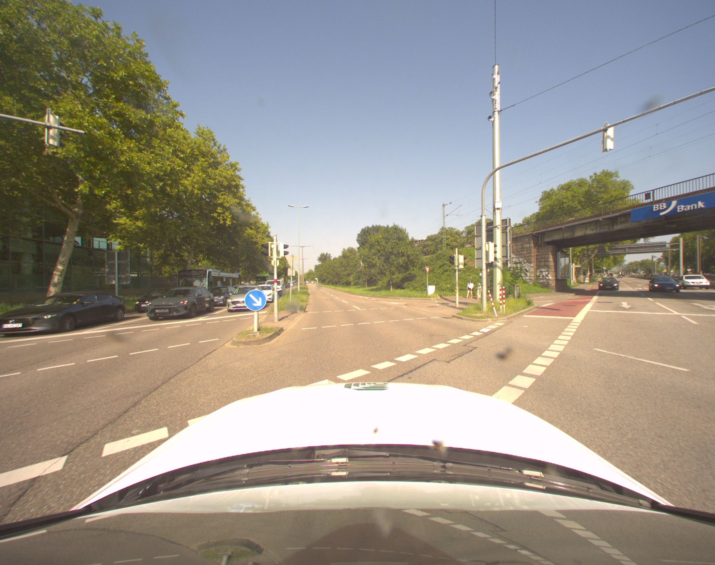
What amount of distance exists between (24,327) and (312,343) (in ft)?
33.8

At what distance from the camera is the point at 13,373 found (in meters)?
5.04

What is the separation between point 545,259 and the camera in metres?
27.2

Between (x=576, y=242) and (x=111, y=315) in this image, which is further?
(x=576, y=242)

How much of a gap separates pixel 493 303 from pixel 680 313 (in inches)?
286

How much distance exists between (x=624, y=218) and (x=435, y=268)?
1815 cm

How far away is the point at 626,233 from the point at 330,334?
97.7 feet

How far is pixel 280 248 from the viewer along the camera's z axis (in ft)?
35.8

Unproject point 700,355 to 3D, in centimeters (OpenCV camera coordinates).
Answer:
(659, 144, 522)

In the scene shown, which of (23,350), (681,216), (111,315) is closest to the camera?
(23,350)

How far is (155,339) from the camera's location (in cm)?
810

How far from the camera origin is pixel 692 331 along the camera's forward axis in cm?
753

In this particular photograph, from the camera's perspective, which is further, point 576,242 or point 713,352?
point 576,242

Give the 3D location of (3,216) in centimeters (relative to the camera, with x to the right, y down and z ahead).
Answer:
(-2009, -356, 1497)

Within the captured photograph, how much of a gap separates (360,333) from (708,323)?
37.0ft

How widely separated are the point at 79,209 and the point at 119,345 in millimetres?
13019

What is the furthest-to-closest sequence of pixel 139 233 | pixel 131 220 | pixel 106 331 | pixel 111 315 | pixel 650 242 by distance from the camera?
pixel 650 242, pixel 131 220, pixel 139 233, pixel 111 315, pixel 106 331

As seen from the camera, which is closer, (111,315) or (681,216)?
(111,315)

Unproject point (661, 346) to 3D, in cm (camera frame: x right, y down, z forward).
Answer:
(661, 143, 591)

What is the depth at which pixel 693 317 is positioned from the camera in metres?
9.90

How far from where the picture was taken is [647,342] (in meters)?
6.32

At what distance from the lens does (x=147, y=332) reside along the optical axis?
30.6 feet

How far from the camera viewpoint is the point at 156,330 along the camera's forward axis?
956cm
